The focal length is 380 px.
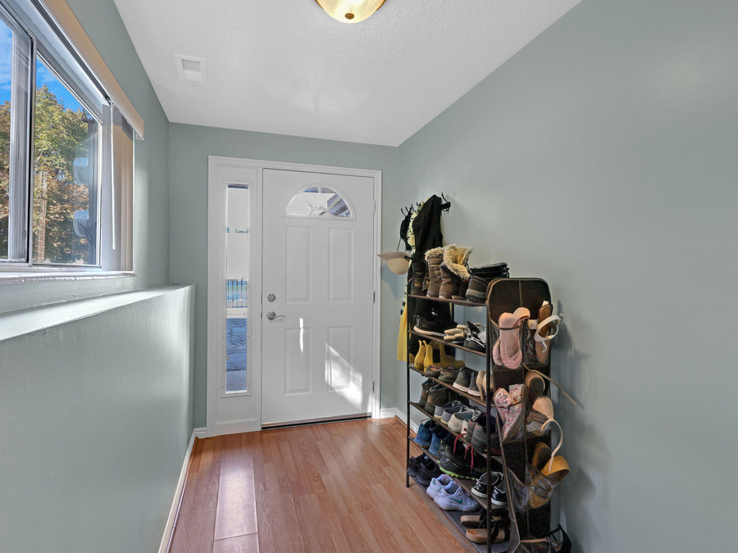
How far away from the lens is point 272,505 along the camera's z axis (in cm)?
207

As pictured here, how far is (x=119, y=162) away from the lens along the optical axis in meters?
1.72

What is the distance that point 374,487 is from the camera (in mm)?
2238

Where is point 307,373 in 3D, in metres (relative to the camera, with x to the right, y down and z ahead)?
(-0.51, 0.79, 3.16)

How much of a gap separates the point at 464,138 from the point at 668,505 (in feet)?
6.56

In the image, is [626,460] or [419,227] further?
[419,227]

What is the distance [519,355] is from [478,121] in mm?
1416

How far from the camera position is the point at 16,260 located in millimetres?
995

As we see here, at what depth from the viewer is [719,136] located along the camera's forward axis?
111 centimetres

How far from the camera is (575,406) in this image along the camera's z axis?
62.8 inches

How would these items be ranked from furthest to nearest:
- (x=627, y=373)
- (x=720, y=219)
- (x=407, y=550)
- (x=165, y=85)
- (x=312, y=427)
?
(x=312, y=427), (x=165, y=85), (x=407, y=550), (x=627, y=373), (x=720, y=219)

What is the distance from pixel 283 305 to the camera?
3.10 m

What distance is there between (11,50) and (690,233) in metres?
1.95

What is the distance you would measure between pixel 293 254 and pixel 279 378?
3.27ft

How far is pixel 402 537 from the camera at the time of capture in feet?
6.05

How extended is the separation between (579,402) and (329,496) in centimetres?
141

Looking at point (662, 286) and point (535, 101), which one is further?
point (535, 101)

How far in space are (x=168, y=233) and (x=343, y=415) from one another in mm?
1987

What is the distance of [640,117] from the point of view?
1338 millimetres

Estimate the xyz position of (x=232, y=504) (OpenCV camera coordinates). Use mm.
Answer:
(-734, 1226, 2084)

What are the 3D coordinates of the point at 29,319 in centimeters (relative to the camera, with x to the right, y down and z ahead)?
(-63, 8, 73)

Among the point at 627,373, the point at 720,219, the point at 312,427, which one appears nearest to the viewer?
the point at 720,219

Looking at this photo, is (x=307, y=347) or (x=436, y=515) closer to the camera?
(x=436, y=515)
